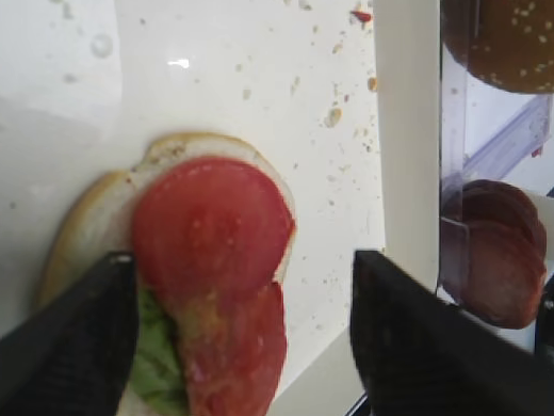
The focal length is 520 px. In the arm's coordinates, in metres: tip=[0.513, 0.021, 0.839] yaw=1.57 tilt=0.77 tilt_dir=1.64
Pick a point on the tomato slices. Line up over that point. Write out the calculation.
Tomato slices: pixel (214, 256)
Going straight down, the gripper lands at: (179, 252)
Gap right in the picture ≈ 0.010 m
Gap up in the picture ≈ -0.005 m
Picture right, in the arm's axes = (cos(yaw), sin(yaw)) = (cos(1.57), sin(1.57)) = (0.001, 1.000)
Picture up, in the arm's axes = (-sin(yaw), cos(yaw)) = (-1.000, 0.001)
Move = gap right * picture right + gap up * picture up = 0.010 * (0.001, 1.000) + (-0.005) * (-1.000, 0.001) = (0.005, 0.010) m
New position = tip + move = (0.513, 0.021) + (0.005, 0.010) = (0.518, 0.031) m
Length of the move = sqrt(0.005^2 + 0.010^2) = 0.011 m
Lined up before moving (within 0.02 m)? 0.011 < 0.02, so yes
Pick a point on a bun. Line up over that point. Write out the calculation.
Bun: pixel (92, 229)
Going straight down, the gripper lands at: (179, 252)
Gap right in the picture ≈ -0.017 m
Gap up in the picture ≈ 0.007 m
Picture right, in the arm's axes = (cos(yaw), sin(yaw)) = (cos(1.57), sin(1.57)) = (0.001, 1.000)
Picture up, in the arm's axes = (-sin(yaw), cos(yaw)) = (-1.000, 0.001)
Move = gap right * picture right + gap up * picture up = -0.017 * (0.001, 1.000) + 0.007 * (-1.000, 0.001) = (-0.007, -0.017) m
New position = tip + move = (0.513, 0.021) + (-0.007, -0.017) = (0.506, 0.004) m
Length of the move = sqrt((-0.007)^2 + (-0.017)^2) = 0.018 m
Lined up before moving (within 0.02 m)? 0.018 < 0.02, so yes
